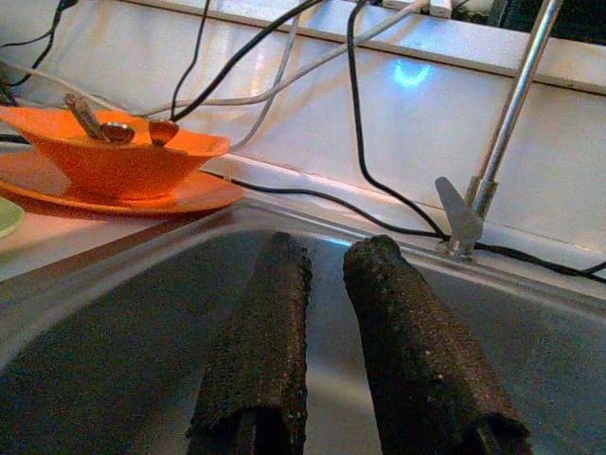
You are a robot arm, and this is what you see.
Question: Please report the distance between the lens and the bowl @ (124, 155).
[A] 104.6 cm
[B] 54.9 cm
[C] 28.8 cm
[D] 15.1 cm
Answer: [C]

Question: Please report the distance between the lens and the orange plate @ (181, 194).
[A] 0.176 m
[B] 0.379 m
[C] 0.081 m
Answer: [B]

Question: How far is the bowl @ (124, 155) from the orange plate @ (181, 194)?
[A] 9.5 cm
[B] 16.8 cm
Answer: [A]

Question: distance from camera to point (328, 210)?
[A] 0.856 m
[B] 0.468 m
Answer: [B]

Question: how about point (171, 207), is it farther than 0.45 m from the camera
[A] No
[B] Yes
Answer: [A]

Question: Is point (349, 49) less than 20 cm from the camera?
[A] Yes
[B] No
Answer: [B]

